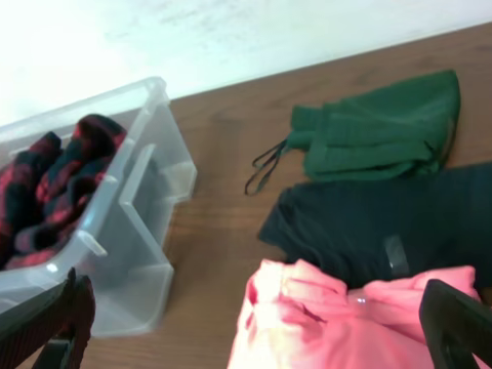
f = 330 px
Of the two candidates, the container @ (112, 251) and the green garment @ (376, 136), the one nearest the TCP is the container.
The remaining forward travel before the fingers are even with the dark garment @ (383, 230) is 15.4 centimeters.
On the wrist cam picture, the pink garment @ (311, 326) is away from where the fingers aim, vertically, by 11.4 centimeters down.
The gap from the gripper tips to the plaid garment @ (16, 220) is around 35.7 centimeters.
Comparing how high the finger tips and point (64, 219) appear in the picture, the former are lower.
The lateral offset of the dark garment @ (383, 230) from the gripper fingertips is 10.1 centimeters right.
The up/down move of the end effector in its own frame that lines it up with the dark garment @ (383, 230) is 7.3 centimeters down.
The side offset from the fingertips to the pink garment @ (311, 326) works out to 3.7 centimeters right.
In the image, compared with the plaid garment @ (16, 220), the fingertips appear lower.
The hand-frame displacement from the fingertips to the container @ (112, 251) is 11.5 centimeters left, 8.8 centimeters down and 14.4 centimeters forward.
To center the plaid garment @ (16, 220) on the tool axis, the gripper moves 25.4 centimeters left and 10.9 centimeters down.
